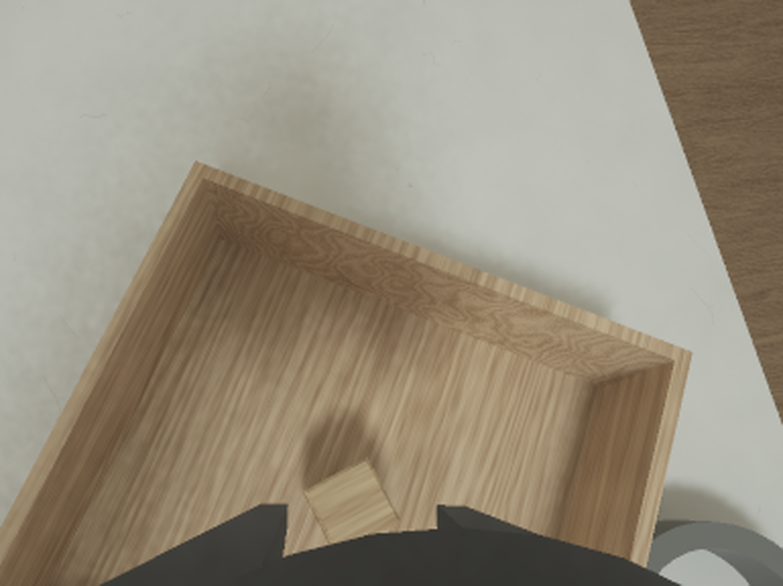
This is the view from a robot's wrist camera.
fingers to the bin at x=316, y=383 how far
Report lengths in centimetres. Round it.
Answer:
11 centimetres
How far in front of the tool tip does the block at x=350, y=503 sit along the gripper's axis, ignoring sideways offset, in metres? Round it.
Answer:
0.05 metres
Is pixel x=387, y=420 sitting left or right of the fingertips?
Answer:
right
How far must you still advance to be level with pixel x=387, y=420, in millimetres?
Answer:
99 millimetres
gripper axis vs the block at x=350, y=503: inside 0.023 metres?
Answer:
yep
